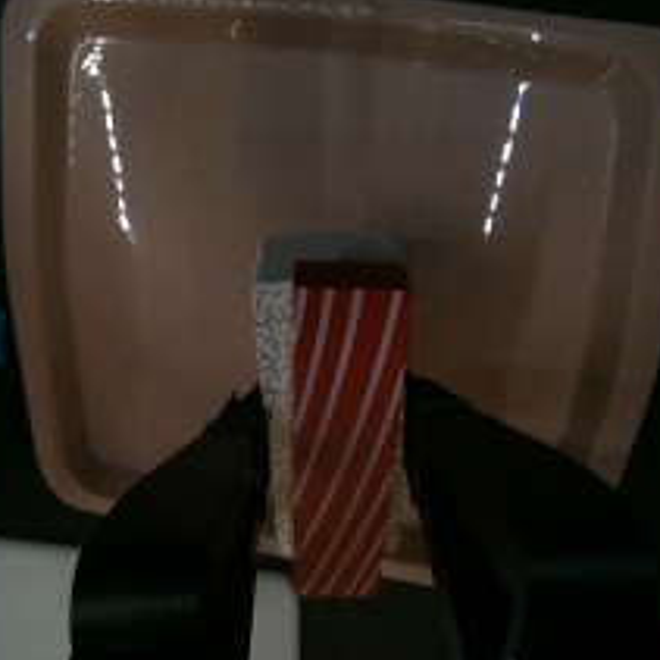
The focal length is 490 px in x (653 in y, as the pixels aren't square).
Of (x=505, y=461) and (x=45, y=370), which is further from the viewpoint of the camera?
(x=45, y=370)

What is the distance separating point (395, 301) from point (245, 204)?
79mm

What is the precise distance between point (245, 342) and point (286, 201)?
4.2 cm

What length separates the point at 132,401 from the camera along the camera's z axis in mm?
192

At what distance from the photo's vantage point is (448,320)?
17.1 centimetres

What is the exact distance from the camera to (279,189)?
167mm

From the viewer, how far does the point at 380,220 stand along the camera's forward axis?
0.545 feet

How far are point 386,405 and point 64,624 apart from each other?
0.194 meters

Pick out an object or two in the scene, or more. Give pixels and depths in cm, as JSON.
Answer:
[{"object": "assembled salmon sushi", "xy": [348, 414], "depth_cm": 12.0}, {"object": "plate", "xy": [126, 226], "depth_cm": 17.7}]

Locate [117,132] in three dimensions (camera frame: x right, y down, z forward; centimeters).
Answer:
(-7.5, -5.2, 16.9)

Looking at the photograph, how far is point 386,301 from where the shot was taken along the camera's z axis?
4.35 inches

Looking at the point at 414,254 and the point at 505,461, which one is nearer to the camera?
the point at 505,461

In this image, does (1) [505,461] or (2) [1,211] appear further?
(2) [1,211]

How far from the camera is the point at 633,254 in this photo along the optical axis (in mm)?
155

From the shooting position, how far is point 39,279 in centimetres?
17.5

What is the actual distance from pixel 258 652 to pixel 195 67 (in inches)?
7.05

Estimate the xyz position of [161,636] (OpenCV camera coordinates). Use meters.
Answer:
(-0.024, 0.033, 0.069)

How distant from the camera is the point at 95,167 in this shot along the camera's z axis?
0.568 feet
